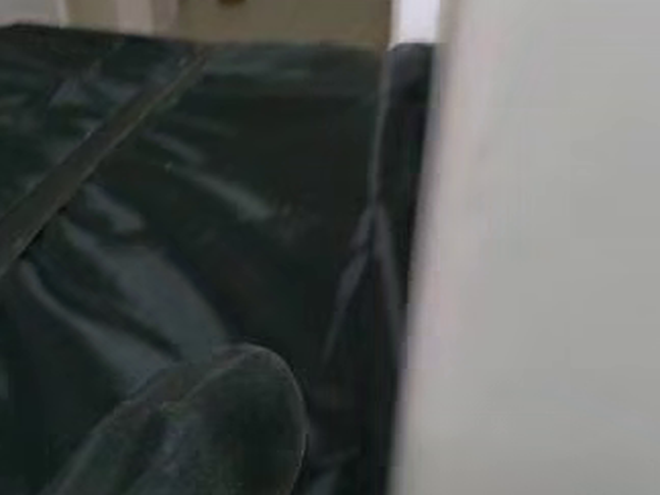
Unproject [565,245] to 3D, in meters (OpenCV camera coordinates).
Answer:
(0.019, 0.000, 0.066)

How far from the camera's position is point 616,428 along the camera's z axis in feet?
0.24

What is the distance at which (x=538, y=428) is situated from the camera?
73mm

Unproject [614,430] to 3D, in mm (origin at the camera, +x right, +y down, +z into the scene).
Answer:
(26, 17, 72)

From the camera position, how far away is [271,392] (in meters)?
0.09

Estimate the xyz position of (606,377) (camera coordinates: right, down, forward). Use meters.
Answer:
(0.024, 0.011, 0.070)

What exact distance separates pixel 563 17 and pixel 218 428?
47 mm

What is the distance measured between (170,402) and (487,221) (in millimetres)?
34

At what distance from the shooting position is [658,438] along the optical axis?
70 mm

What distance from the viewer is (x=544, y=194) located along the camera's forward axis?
6.5cm

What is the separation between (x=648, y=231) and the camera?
0.211ft

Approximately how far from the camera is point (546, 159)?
0.07 m

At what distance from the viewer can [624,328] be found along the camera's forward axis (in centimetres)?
6.8

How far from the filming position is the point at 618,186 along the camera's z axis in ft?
0.21
